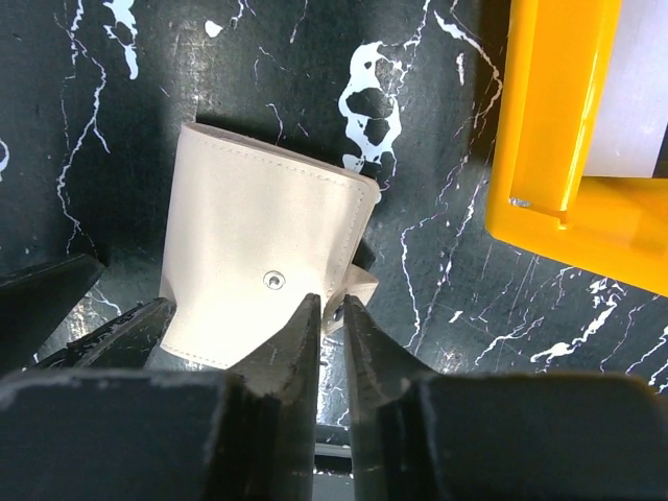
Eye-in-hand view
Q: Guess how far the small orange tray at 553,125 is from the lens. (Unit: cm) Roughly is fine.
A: That's 12 cm.
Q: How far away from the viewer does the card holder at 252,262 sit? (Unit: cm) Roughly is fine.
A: Roughly 16 cm from the viewpoint.
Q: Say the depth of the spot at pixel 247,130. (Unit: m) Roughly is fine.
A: I'd estimate 0.16 m.
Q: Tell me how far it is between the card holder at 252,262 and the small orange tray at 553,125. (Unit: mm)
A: About 116 mm apart.
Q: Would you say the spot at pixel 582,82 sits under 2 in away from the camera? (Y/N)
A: N
